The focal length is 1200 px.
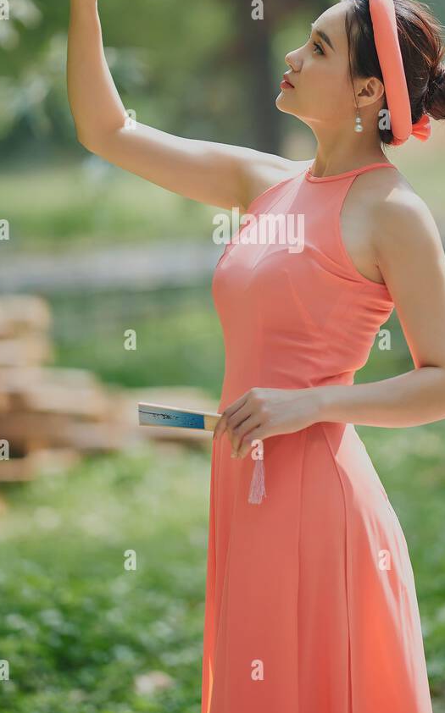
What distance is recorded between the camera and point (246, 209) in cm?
235

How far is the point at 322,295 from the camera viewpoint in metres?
2.03

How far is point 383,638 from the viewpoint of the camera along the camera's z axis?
2.10m

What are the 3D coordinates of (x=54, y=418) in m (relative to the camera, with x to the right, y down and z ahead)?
(-0.91, 0.34, 6.64)

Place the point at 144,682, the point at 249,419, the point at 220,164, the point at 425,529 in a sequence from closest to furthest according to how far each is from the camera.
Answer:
the point at 249,419 → the point at 220,164 → the point at 144,682 → the point at 425,529

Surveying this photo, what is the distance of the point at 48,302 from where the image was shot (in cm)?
1324

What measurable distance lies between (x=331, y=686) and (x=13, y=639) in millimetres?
2324

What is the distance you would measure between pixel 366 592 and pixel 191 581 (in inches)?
114

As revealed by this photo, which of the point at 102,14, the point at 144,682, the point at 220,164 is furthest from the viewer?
the point at 102,14

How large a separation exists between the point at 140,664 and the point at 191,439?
2996 millimetres

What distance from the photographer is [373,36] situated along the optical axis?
2016 mm

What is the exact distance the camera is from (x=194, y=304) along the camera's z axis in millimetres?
12773

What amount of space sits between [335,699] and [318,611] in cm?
15

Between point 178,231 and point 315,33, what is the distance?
657 inches

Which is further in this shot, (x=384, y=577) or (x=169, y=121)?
(x=169, y=121)

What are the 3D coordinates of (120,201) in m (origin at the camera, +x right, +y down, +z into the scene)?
(-1.71, -2.59, 20.13)

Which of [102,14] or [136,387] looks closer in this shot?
[136,387]

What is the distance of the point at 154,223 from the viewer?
19.0 m

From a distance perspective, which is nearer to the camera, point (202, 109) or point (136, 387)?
point (136, 387)

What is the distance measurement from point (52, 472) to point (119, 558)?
4.48ft

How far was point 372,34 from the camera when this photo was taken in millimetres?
2020

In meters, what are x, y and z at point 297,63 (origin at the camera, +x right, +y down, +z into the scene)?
(0.13, -0.51, 2.07)

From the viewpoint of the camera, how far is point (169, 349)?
33.6 feet
